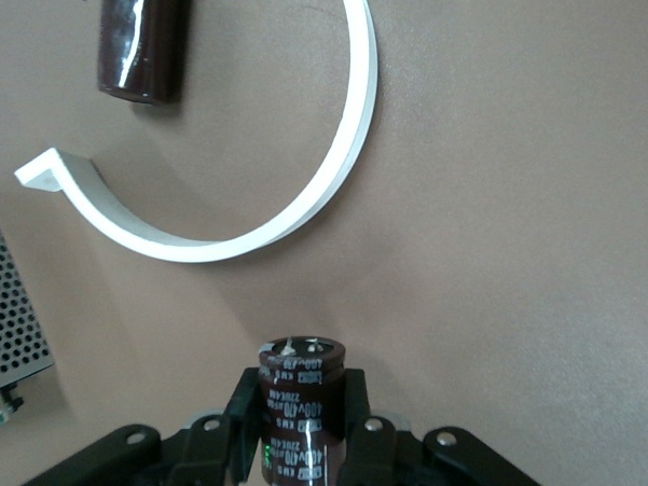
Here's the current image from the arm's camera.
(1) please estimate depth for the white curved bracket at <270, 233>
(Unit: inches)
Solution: 7.0 inches
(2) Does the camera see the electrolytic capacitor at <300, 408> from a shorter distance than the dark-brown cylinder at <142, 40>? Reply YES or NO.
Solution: YES
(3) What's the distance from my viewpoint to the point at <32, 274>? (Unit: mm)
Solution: 236 millimetres
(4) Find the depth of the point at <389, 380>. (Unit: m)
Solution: 0.193 metres
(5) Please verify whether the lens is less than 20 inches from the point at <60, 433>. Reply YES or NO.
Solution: YES
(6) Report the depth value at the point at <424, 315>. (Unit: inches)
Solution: 7.3 inches
